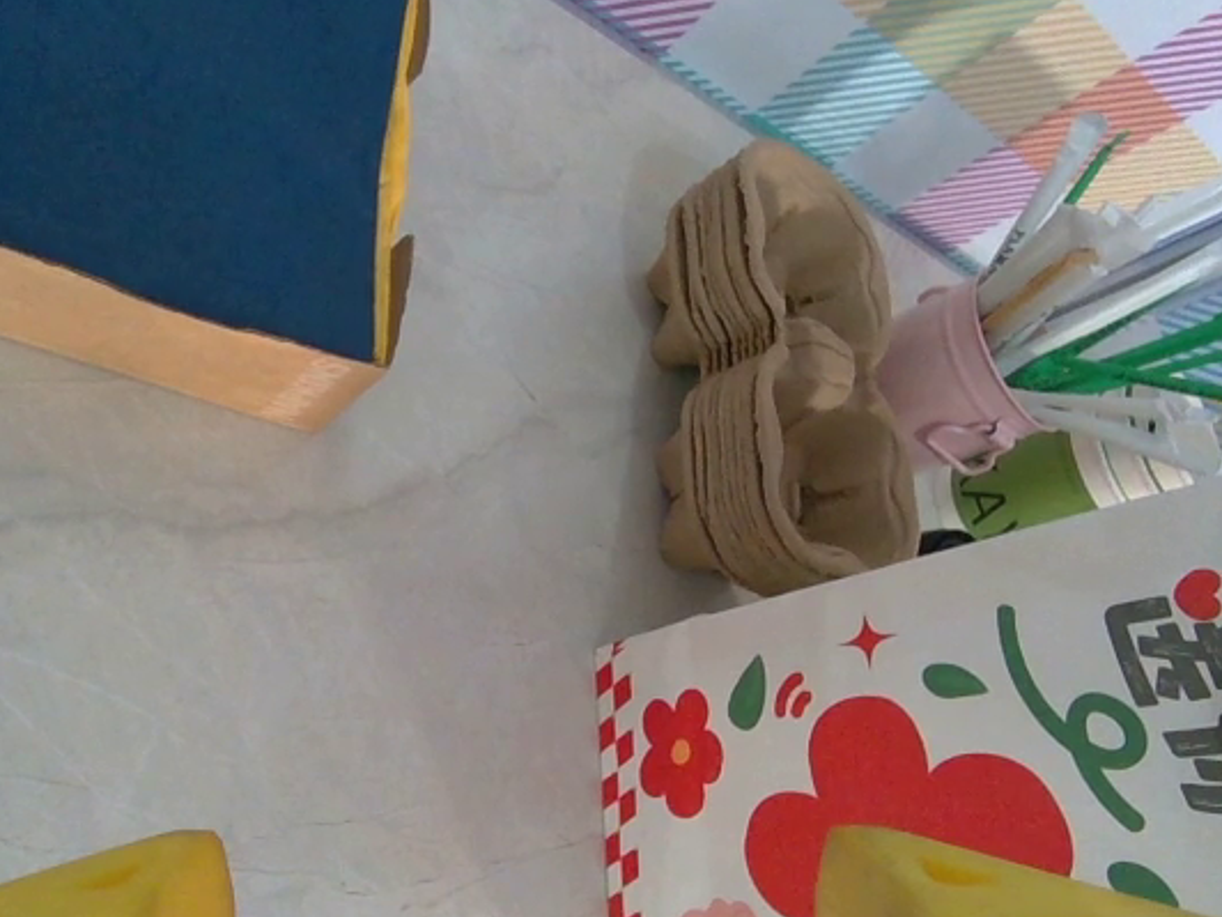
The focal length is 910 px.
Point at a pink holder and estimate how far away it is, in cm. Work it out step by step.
Location: (958, 417)
Opposite edges: (914, 308), (990, 468)
Size in the image = sqrt((990 - 914)**2 + (468 - 308)**2) = 177 px
Real size ~ 9.6 cm
Depth = focal length * real size / size in the image = 910 * 9.6 / 177 = 49.4 cm
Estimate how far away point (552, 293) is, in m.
0.437
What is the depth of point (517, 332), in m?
0.415
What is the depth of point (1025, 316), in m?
0.430
